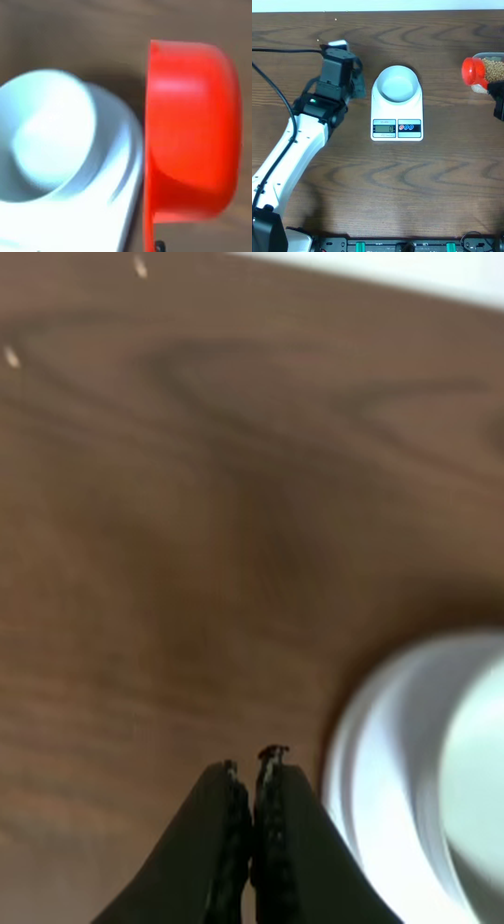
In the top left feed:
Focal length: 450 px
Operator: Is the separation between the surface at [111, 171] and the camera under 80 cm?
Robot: Yes.
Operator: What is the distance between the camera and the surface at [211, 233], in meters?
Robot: 0.365 m.
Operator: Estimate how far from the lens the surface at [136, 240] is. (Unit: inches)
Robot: 15.1 in.
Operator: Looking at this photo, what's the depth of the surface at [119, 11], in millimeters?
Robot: 505 mm.
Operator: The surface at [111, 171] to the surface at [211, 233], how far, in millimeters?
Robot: 99 mm.
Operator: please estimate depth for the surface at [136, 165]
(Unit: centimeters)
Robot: 39.1 cm.
